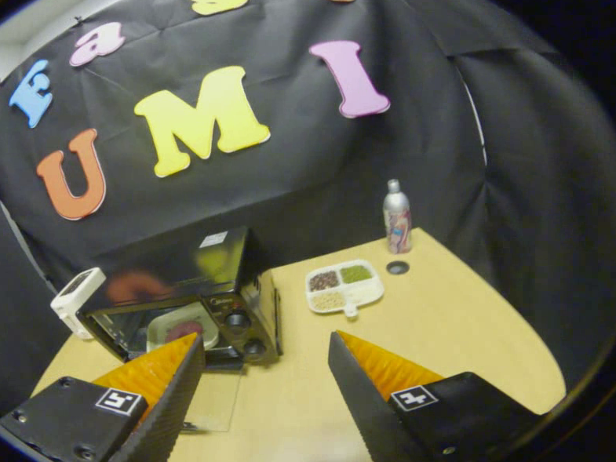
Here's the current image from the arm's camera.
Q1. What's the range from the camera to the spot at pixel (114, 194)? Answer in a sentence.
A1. It's roughly 22.5 inches from the lens.

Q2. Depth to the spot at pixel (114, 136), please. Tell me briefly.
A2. About 20.2 inches from the camera.

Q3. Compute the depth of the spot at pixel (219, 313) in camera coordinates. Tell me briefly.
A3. About 12.2 inches.

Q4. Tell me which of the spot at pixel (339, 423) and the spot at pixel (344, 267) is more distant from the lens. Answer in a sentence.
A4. The spot at pixel (344, 267) is the farther one.

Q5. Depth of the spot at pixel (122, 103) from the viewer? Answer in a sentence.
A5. That's 19.3 inches.

